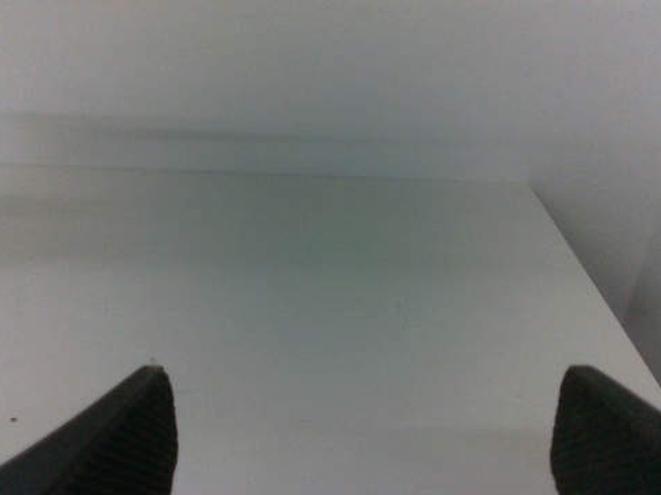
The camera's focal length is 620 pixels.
Tell me if the surface at <635, 106> is beyond 30 centimetres from the camera. Yes or no?
Yes.
Tell me if the surface at <346, 334> is beyond 88 centimetres from the camera. Yes or no?
No.
Tell me if the surface at <84, 22> is beyond 130 centimetres from the camera. Yes or no?
No.
Tell me if the surface at <108, 319> is beyond 70 centimetres from the camera. Yes or no?
No.
Tell me if the surface at <591, 118> is beyond 100 centimetres from the camera. Yes or no?
No.
Tell me if the surface at <533, 373> is beyond 18 centimetres from the camera. Yes or no?
Yes.
what is distance of the surface at <28, 417> to the camera
Give it in cm. No need to be exact. Leave out the unit.
33
What is the distance between the surface at <533, 373> and the surface at <28, 417>, measured point to point in cm? No need to be exact. Leave out the unit.
29
